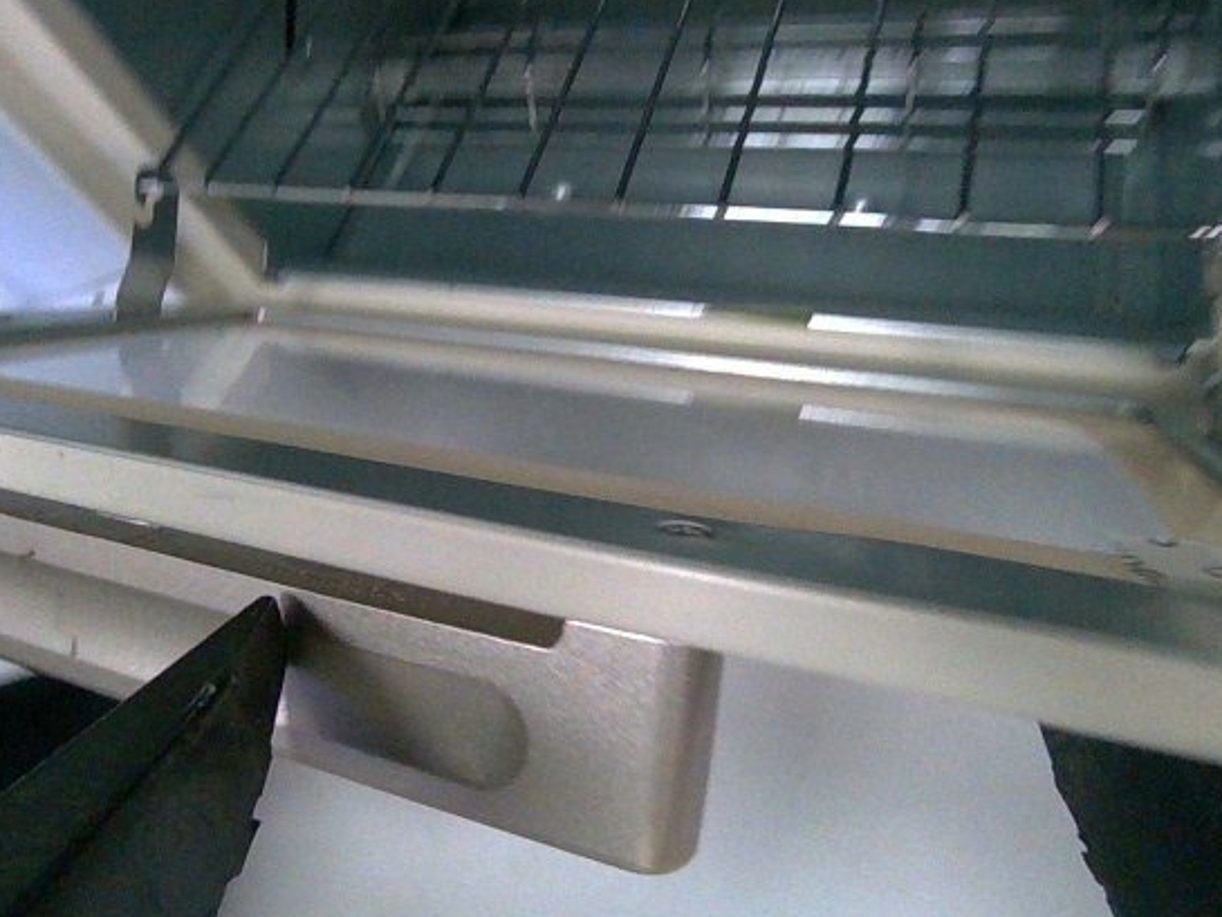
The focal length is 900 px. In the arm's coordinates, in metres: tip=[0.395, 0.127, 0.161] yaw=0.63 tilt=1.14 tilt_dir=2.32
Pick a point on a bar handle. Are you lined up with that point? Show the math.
Bar handle: pixel (366, 662)
Spot straight below the gripper: (636, 627)
Error right in the picture ≈ -0.029 m
Error up in the picture ≈ -0.005 m
Picture right, in the arm's axes = (cos(yaw), sin(yaw)) = (cos(0.63), sin(0.63)) = (0.808, 0.589)
Picture up, in the arm's axes = (-sin(yaw), cos(yaw)) = (-0.589, 0.808)
Move = error right × picture right + error up × picture up = -0.029 × (0.808, 0.589) + (-0.005) × (-0.589, 0.808) = (-0.020, -0.021) m
Target = tip + move = (0.395, 0.127) + (-0.020, -0.021) = (0.375, 0.106) m
Distance to move = √((-0.020)² + (-0.021)²) = 0.029 m
Lined up (within 0.02 m)? 0.029 ≥ 0.02, so no
